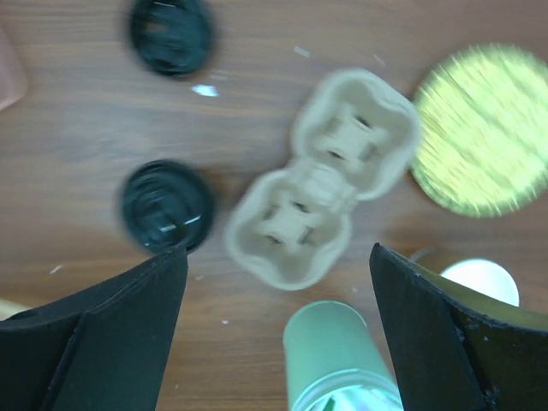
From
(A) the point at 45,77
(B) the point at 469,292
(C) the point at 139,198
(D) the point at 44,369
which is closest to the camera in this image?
(D) the point at 44,369

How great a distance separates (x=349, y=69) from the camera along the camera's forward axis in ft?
1.220

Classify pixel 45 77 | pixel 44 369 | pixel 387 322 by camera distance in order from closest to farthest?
pixel 44 369 < pixel 387 322 < pixel 45 77

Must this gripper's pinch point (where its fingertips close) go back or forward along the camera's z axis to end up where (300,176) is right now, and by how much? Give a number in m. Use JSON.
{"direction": "forward", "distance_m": 0.177}

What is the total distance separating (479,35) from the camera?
369 mm

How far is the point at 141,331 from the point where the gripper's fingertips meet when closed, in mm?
66

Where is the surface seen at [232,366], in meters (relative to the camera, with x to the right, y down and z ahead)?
(-0.062, 0.199, 0.429)

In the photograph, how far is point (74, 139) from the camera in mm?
378

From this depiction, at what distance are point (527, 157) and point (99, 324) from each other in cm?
45.0

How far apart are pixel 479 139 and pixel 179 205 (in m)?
0.335

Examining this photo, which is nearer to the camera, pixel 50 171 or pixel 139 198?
pixel 139 198

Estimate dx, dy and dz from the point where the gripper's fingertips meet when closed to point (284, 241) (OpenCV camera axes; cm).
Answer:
(0.6, 1.6, 21.6)

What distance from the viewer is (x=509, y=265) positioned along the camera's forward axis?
1.358ft

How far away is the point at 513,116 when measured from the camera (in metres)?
0.373

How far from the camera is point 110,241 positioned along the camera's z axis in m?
0.398

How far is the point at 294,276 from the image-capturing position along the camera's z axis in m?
0.336

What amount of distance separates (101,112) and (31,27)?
111 millimetres

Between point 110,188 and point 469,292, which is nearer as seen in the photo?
point 469,292

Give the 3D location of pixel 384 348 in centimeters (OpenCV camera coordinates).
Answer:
(13.3, 17.7, 42.9)

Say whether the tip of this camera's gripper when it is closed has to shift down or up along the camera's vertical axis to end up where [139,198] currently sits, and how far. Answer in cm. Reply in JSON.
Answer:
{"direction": "up", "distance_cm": 2.9}

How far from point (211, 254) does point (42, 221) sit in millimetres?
202

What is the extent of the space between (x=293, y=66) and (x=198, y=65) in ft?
0.336

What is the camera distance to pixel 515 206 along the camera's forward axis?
0.381 m

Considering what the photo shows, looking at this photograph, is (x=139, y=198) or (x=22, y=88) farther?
(x=22, y=88)

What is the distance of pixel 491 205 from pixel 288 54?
11.24 inches

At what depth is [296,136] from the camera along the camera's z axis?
31.3cm

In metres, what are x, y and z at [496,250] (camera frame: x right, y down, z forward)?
(0.265, 0.049, 0.410)
